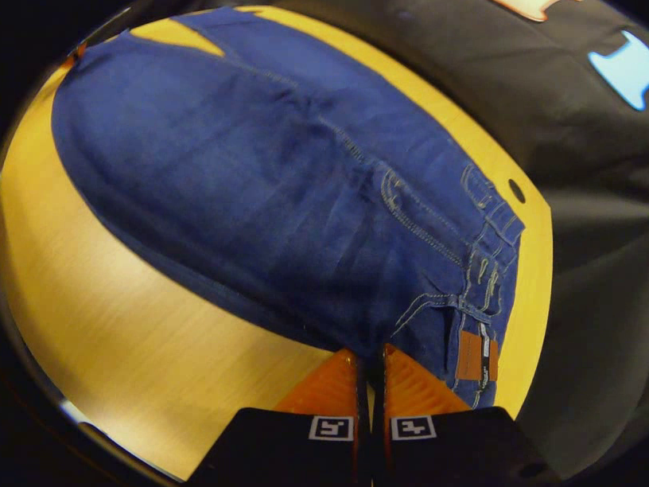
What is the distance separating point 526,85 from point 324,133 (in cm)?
43.6

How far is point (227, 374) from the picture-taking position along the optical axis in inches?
4.40

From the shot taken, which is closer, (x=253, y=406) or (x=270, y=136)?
(x=253, y=406)

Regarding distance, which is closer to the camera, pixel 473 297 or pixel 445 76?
pixel 473 297

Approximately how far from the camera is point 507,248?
0.228m

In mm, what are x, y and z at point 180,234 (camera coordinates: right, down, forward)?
(-84, -6, 130)

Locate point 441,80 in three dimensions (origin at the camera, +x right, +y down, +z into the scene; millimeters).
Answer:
(218, -382, 376)

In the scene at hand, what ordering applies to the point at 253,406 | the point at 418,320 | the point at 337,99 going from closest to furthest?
the point at 253,406
the point at 418,320
the point at 337,99

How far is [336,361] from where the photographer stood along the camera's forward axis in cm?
11.9

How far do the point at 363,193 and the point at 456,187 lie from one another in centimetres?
12.2

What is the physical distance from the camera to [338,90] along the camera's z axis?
8.98 inches

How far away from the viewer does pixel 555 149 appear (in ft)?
1.074

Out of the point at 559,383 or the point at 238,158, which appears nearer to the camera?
the point at 238,158

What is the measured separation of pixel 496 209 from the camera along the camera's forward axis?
0.825ft

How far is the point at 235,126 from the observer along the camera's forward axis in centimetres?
16.7

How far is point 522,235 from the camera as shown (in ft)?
0.885

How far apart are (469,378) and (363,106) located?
30.4 cm

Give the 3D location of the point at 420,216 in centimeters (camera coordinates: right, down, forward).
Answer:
(7.7, -2.5, 19.4)

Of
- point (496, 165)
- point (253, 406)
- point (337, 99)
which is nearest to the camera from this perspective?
point (253, 406)

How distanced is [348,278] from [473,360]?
122 millimetres

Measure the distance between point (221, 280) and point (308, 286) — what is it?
5.0 centimetres

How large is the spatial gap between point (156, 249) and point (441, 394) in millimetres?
164

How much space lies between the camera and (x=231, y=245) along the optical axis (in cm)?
13.9
